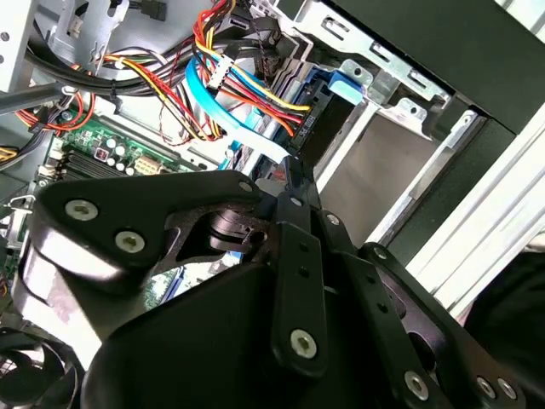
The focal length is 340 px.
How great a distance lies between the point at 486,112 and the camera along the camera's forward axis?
15.8 centimetres

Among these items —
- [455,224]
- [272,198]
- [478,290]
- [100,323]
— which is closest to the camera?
[100,323]

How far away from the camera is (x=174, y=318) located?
0.218 ft

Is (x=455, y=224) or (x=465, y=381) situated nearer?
(x=465, y=381)

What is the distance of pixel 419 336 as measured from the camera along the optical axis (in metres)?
0.10

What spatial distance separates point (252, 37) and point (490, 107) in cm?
15.7

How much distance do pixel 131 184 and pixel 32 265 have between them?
0.03 meters

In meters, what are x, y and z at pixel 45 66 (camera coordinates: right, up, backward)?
(-0.140, 0.084, -0.206)

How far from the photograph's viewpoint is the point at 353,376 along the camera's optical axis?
0.07 meters

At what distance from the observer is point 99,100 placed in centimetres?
29.5

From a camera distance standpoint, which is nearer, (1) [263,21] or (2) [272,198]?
(2) [272,198]

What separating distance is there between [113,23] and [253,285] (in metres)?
0.23

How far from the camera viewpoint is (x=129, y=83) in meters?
0.26

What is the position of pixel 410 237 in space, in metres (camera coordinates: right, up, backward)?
(0.076, -0.019, -0.183)

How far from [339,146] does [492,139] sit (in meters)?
0.07

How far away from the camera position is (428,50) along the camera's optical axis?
14.5 cm

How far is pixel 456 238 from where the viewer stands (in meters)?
0.40

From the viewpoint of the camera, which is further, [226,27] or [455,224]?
[455,224]

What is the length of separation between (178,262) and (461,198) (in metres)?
0.15

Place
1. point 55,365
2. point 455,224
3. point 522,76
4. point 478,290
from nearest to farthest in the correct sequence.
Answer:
point 522,76 < point 55,365 < point 455,224 < point 478,290

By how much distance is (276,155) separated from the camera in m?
0.17

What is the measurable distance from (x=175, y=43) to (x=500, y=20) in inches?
9.47

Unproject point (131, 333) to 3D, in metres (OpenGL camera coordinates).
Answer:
(-0.025, -0.023, -0.060)
